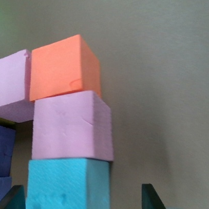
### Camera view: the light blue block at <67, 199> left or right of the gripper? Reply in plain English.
Compared with the jaws, the light blue block at <67, 199> is off to the left.

